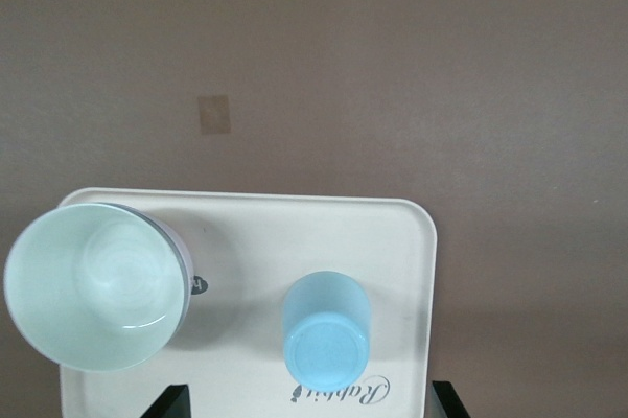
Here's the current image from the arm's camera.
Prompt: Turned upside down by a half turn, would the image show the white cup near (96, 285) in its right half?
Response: yes

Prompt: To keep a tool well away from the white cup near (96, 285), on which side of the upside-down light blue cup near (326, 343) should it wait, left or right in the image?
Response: right

